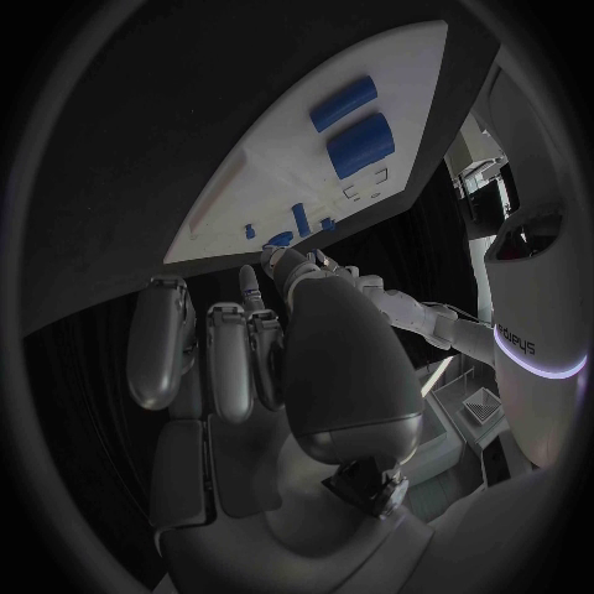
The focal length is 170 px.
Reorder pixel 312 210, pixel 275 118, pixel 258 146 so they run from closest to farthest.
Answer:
pixel 275 118 < pixel 258 146 < pixel 312 210

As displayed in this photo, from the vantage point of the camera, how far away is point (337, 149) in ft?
0.410

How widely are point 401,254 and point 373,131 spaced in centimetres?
159.5

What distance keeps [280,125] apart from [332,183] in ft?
0.460

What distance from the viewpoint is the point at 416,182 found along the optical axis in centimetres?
32.1

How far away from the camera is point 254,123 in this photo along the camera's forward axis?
0.315 ft

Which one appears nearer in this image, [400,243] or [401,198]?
[401,198]

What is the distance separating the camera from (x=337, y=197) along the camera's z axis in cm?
27.4

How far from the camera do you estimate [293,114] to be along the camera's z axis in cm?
9.4

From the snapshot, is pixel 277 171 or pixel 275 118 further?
pixel 277 171

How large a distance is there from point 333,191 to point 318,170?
3.10 inches

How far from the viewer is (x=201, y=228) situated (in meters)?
0.164

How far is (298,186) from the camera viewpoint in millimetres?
179

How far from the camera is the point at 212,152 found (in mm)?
107

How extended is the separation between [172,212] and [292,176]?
0.137 m

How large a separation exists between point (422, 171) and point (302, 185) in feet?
0.978

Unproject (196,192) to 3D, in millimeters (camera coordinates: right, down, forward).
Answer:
(-96, -82, 138)

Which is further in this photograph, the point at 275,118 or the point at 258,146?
the point at 258,146

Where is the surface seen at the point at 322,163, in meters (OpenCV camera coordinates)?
(0.033, -0.120, 0.167)

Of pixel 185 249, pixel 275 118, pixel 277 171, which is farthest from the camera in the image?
pixel 185 249

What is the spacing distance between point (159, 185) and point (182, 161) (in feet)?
0.098

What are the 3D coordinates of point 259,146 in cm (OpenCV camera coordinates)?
(-2.7, -9.6, 11.3)

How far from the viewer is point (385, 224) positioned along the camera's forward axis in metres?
1.287
